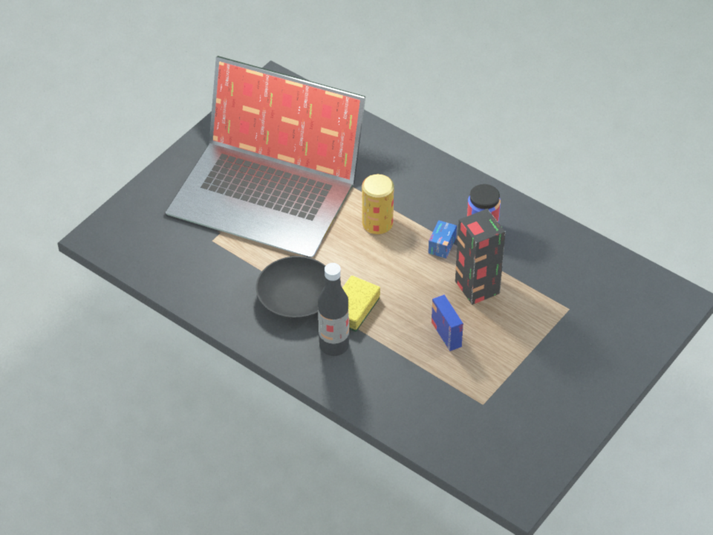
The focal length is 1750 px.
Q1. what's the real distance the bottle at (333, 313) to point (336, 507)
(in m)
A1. Approximately 0.86m.

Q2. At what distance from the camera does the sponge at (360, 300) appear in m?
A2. Approximately 3.54m.

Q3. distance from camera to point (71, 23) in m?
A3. Approximately 5.24m.

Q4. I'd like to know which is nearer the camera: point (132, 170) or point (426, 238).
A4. Point (426, 238).

